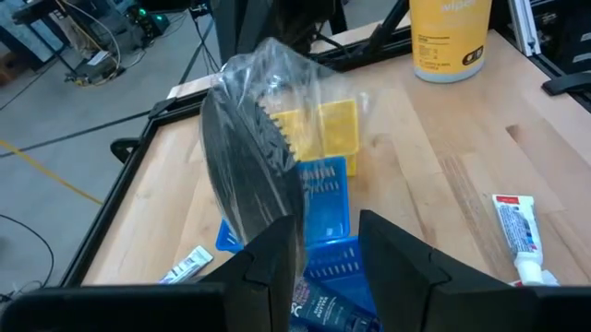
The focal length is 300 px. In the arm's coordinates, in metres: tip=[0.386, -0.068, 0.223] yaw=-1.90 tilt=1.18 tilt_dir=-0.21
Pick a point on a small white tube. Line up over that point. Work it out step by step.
Small white tube: pixel (515, 212)
Spot straight below the gripper: below the picture
Error right in the picture ≈ 0.158 m
Error up in the picture ≈ 0.121 m
Picture right, in the arm's axes = (cos(yaw), sin(yaw)) = (cos(-1.90), sin(-1.90)) = (-0.323, -0.946)
Picture up, in the arm's axes = (-sin(yaw), cos(yaw)) = (0.946, -0.323)
Move = error right · picture right + error up · picture up = 0.158 · (-0.323, -0.946) + 0.121 · (0.946, -0.323) = (0.063, -0.189) m
Target = tip + move = (0.386, -0.068) + (0.063, -0.189) = (0.449, -0.257) m
Distance to move = √(0.063² + (-0.189)²) = 0.199 m
Lined up before the move (within 0.02 m)? 0.199 ≥ 0.02, so no
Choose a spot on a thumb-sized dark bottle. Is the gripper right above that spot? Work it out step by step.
Thumb-sized dark bottle: pixel (323, 309)
Spot straight below the gripper: below the picture
Error right in the picture ≈ -0.041 m
Error up in the picture ≈ 0.039 m
Picture right, in the arm's axes = (cos(yaw), sin(yaw)) = (cos(-1.90), sin(-1.90)) = (-0.323, -0.946)
Picture up, in the arm's axes = (-sin(yaw), cos(yaw)) = (0.946, -0.323)
Move = error right · picture right + error up · picture up = -0.041 · (-0.323, -0.946) + 0.039 · (0.946, -0.323) = (0.050, 0.026) m
Target = tip + move = (0.386, -0.068) + (0.050, 0.026) = (0.436, -0.042) m
Distance to move = √(0.050² + 0.026²) = 0.056 m
Lined up (within 0.02 m)? 0.056 ≥ 0.02, so no
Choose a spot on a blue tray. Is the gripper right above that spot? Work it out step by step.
Blue tray: pixel (325, 192)
Spot straight below the gripper: below the picture
Error right in the picture ≈ -0.036 m
Error up in the picture ≈ 0.207 m
Picture right, in the arm's axes = (cos(yaw), sin(yaw)) = (cos(-1.90), sin(-1.90)) = (-0.323, -0.946)
Picture up, in the arm's axes = (-sin(yaw), cos(yaw)) = (0.946, -0.323)
Move = error right · picture right + error up · picture up = -0.036 · (-0.323, -0.946) + 0.207 · (0.946, -0.323) = (0.207, -0.033) m
Target = tip + move = (0.386, -0.068) + (0.207, -0.033) = (0.593, -0.101) m
Distance to move = √(0.207² + (-0.033)²) = 0.210 m
Lined up (within 0.02 m)? 0.210 ≥ 0.02, so no
